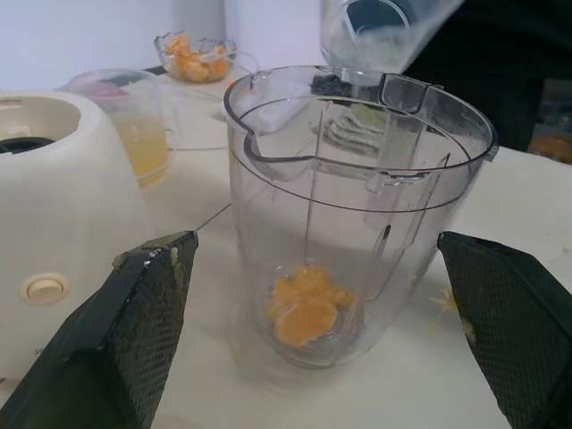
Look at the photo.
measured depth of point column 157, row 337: 7.2 cm.
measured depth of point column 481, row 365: 8.0 cm.
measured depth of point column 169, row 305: 7.8 cm.
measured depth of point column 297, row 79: 20.4 cm.
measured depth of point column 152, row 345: 6.9 cm.
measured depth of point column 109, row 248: 21.0 cm.
